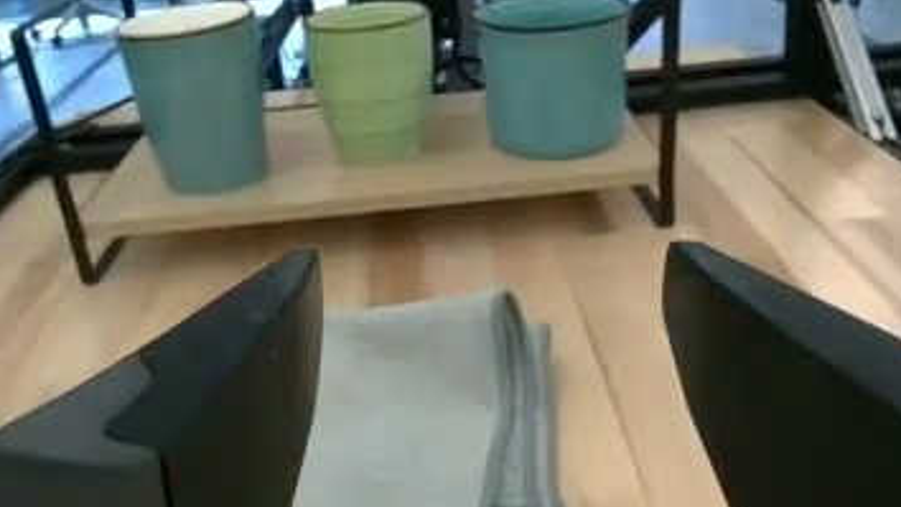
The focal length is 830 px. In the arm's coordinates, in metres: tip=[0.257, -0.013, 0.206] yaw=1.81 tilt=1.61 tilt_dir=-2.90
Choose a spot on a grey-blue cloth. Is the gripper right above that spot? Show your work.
Grey-blue cloth: pixel (431, 464)
Where the gripper would land: below the image
Offset right in the image ≈ -0.021 m
Offset up in the image ≈ 0.198 m
Image right, in the arm's axes = (cos(yaw), sin(yaw)) = (cos(1.81), sin(1.81)) = (-0.237, 0.972)
Image up, in the arm's axes = (-sin(yaw), cos(yaw)) = (-0.972, -0.237)
Move = offset right · image right + offset up · image up = -0.021 · (-0.237, 0.972) + 0.198 · (-0.972, -0.237) = (-0.187, -0.067) m
Goal = tip + move = (0.257, -0.013) + (-0.187, -0.067) = (0.070, -0.080) m
Distance to move = √((-0.187)² + (-0.067)²) = 0.199 m
Lined up (within 0.02 m)? 0.199 ≥ 0.02, so no
